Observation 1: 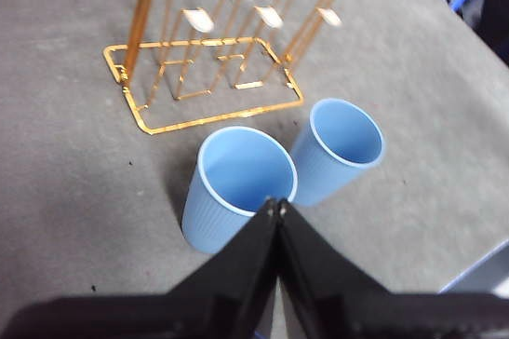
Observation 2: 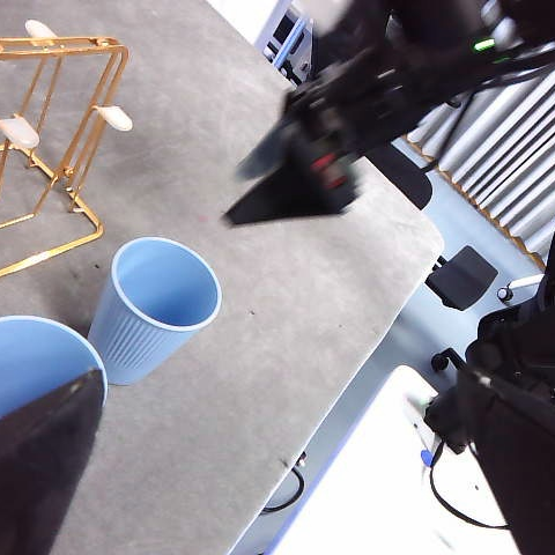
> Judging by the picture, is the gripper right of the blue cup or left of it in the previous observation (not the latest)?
Left.
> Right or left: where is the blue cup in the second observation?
Left.
